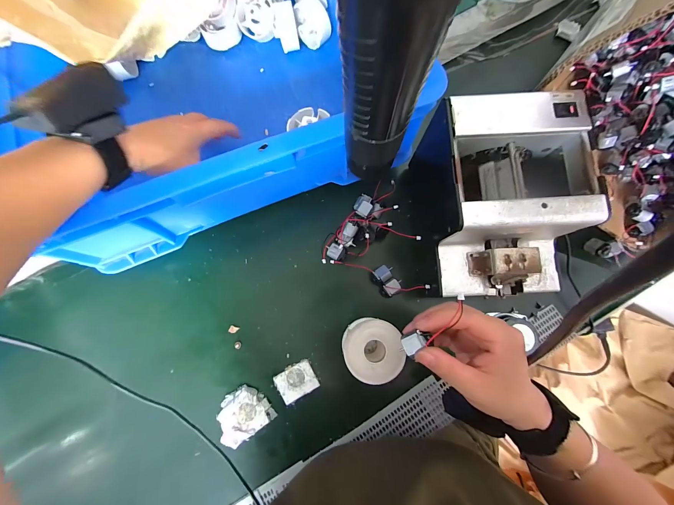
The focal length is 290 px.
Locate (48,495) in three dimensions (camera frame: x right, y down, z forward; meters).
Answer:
(-0.331, 0.279, 0.329)

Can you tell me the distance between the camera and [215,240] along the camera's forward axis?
381mm

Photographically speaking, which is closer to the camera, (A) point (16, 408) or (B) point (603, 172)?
(A) point (16, 408)

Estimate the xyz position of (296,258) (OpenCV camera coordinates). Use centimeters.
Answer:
(-5.3, 0.7, 37.8)

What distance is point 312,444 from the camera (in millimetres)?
337

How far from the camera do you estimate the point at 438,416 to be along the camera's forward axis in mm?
339

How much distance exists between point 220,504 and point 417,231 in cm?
41.0

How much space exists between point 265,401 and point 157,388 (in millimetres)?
132

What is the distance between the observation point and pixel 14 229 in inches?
7.58

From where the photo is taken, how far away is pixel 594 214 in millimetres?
238

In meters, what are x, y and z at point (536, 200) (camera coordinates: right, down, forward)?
(0.165, -0.044, 0.239)

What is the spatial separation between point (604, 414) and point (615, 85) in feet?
2.40

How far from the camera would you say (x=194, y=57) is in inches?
16.72

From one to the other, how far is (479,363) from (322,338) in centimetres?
19.2

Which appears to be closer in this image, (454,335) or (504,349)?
(504,349)

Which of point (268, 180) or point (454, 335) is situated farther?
point (268, 180)

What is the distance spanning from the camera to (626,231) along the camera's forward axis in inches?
14.67

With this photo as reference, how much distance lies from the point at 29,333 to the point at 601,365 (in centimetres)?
109.3

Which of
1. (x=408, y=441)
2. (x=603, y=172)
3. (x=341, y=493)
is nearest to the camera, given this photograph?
(x=341, y=493)

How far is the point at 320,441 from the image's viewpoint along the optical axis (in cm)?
33.8

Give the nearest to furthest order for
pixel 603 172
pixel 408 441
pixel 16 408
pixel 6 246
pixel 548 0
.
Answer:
pixel 6 246 < pixel 408 441 < pixel 16 408 < pixel 603 172 < pixel 548 0

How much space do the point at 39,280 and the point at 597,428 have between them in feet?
3.68

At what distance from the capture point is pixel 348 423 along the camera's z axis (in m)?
0.34
